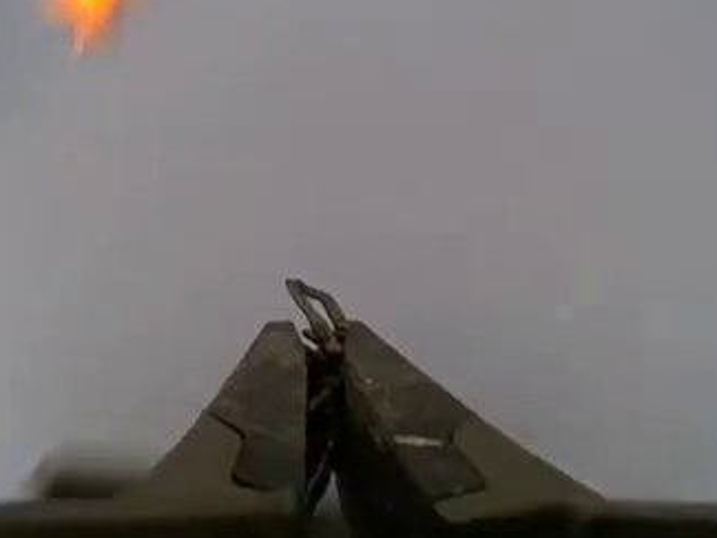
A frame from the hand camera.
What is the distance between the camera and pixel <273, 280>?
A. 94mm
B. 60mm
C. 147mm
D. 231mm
D. 231mm
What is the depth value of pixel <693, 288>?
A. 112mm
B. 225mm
B. 225mm
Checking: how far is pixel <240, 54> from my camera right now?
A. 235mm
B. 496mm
A. 235mm
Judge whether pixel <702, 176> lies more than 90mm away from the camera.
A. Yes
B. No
A. Yes
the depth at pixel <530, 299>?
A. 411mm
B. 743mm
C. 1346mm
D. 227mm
D. 227mm
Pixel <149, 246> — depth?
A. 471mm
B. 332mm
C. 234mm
C. 234mm
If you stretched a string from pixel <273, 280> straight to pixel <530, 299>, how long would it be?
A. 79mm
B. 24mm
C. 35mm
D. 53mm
A. 79mm
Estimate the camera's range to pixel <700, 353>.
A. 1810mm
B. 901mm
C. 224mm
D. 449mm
C. 224mm
